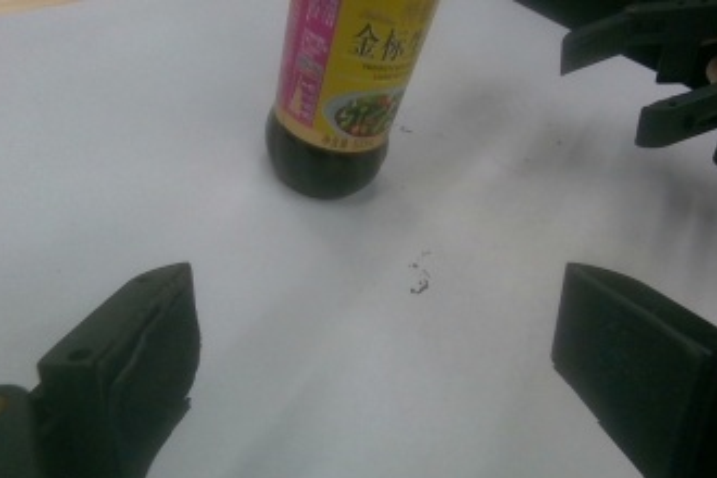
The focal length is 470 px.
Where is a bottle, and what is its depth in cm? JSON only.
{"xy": [355, 38], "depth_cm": 18.5}
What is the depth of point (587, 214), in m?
0.303
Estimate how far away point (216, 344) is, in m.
0.191
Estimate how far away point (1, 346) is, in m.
0.172
